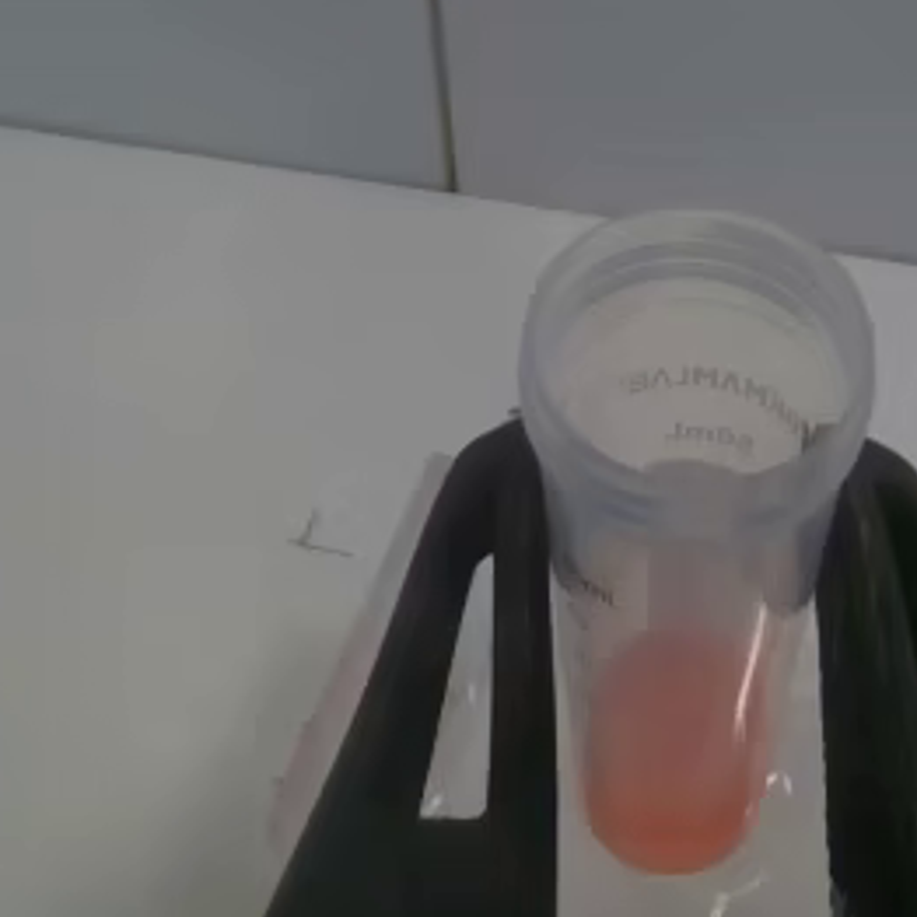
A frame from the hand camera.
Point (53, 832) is 0.0 cm above the table.
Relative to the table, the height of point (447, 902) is 16.0 cm.
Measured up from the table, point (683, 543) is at 14.6 cm.
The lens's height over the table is 23.4 cm.
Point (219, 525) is 0.0 cm above the table.
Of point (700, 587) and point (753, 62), point (753, 62) is lower.
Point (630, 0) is 7.1 cm above the table.
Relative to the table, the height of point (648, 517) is 14.9 cm.
